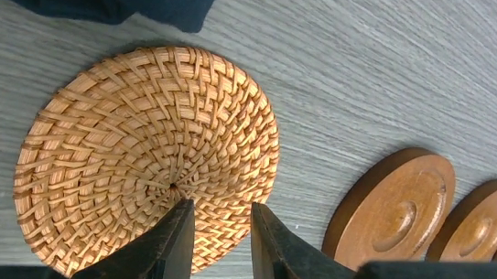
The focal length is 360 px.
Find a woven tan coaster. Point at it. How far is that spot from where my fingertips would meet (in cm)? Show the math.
Where the fingertips would meet: pixel (220, 206), depth ≈ 14.9 cm
Woven tan coaster: pixel (158, 126), depth ≈ 13.0 cm
Ahead = object depth - fingertip depth = 13.0 - 14.9 = -1.9 cm
Right of the fingertips ≈ -2.2 cm
Down from the fingertips ≈ -3.1 cm
Total distance = √(ahead² + right² + down²) = √((-1.9)² + (-2.2)² + (-3.1)²) = 4.2 cm
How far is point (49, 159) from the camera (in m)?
0.116
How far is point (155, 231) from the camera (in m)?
0.105
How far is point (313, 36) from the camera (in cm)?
14.9
